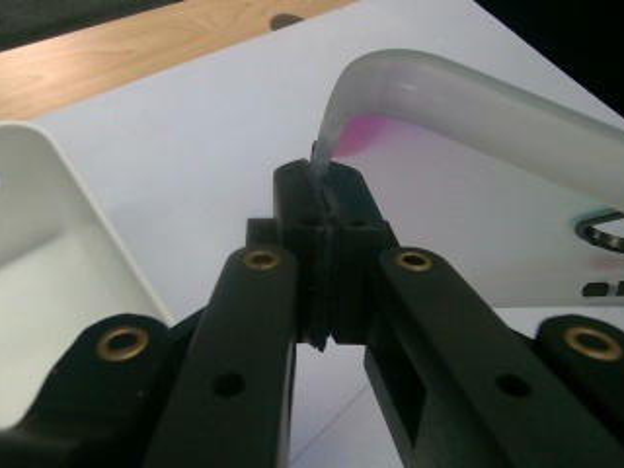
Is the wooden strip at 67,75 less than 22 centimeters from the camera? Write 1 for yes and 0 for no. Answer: 0
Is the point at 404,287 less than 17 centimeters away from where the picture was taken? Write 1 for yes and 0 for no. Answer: 1
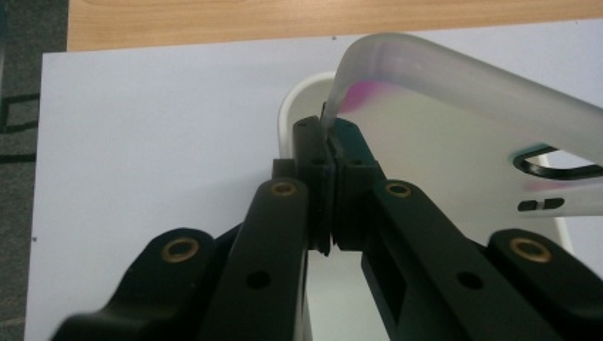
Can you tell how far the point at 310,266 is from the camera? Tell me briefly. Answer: That's 19 centimeters.
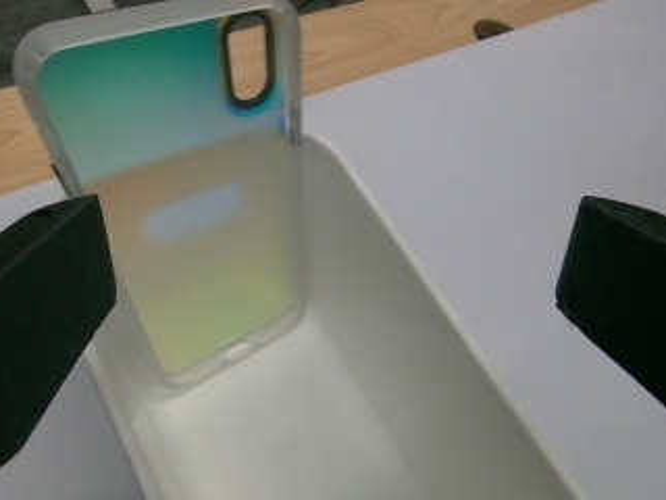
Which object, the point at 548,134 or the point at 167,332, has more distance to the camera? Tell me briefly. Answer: The point at 548,134.
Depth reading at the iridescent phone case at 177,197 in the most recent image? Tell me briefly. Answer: About 15 centimeters.
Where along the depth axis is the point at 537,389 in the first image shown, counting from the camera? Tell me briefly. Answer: About 5 centimeters.
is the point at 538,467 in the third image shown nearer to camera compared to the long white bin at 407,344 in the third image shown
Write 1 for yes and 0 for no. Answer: 1
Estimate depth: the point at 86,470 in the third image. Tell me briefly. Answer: 17 centimeters, roughly.
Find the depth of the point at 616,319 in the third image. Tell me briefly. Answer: About 8 centimeters from the camera.
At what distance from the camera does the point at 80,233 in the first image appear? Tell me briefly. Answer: Roughly 24 centimeters from the viewpoint.
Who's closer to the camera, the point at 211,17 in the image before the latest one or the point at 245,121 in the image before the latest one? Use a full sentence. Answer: The nearer one is the point at 245,121 in the image before the latest one.
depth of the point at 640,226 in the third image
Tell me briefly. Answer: Approximately 8 centimeters.
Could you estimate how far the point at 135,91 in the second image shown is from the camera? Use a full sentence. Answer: The point at 135,91 in the second image shown sits about 21 centimeters away.
